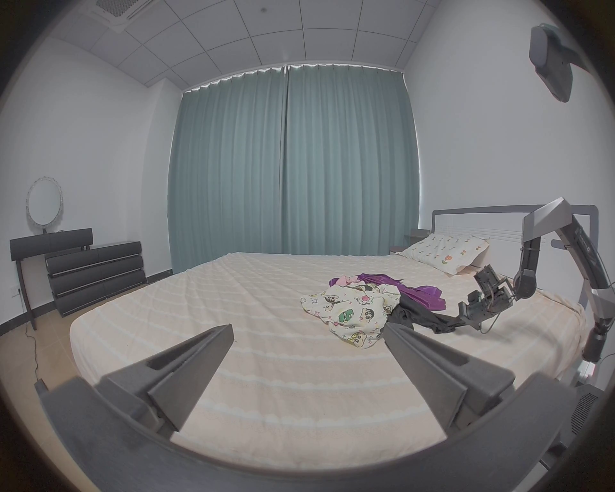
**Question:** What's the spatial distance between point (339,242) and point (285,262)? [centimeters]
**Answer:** 83.3

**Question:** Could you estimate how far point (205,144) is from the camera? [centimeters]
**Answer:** 177.0

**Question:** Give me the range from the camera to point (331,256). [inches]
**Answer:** 58.1

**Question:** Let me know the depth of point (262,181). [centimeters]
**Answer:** 179.4

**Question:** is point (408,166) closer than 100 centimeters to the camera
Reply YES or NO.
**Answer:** NO.

